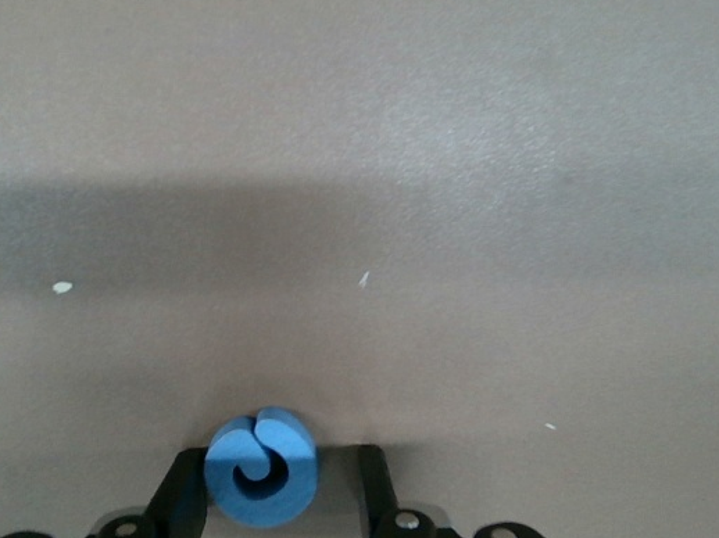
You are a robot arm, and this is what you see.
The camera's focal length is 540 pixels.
How far should the jaws open to grab the blue round letter? A rough figure will do. Spell it out.
Three centimetres

Quick one: depth of the blue round letter? A rough figure will do. Spell it out.
Fourteen centimetres

